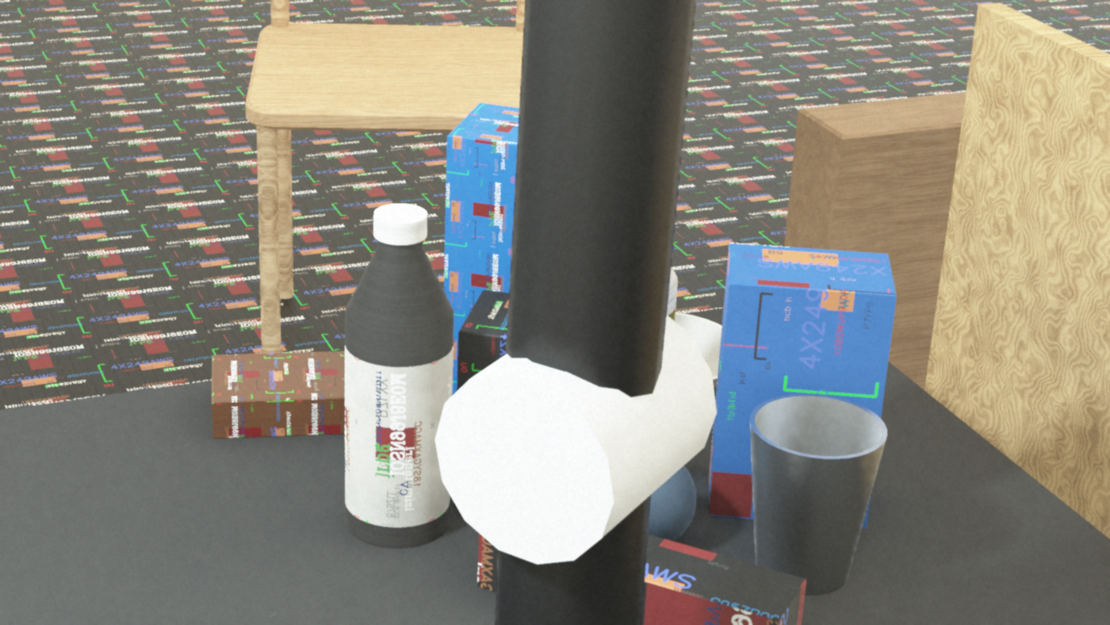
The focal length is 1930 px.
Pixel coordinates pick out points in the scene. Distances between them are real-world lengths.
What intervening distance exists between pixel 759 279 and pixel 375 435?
243mm

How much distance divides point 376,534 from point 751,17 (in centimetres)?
380.2

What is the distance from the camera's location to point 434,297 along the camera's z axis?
1.10m

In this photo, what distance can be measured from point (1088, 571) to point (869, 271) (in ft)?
0.73

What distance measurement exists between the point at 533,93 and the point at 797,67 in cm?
371.5

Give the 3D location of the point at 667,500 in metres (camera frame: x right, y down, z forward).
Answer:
(0.065, 0.109, 1.127)

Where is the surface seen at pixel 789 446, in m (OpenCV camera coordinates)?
(0.139, 0.080, 1.146)

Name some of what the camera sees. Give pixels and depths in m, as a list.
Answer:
- box [794, 347]: 1.144 m
- bottle [396, 389]: 1.103 m

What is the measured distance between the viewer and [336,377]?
1.28 meters

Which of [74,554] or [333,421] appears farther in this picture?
[333,421]

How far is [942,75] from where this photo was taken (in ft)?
14.55

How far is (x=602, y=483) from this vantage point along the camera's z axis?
836 millimetres

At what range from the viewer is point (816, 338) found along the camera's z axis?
114.0cm

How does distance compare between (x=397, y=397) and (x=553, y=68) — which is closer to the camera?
(x=553, y=68)

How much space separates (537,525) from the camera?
863mm

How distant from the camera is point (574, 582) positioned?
891mm

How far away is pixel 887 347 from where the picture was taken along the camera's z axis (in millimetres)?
1139
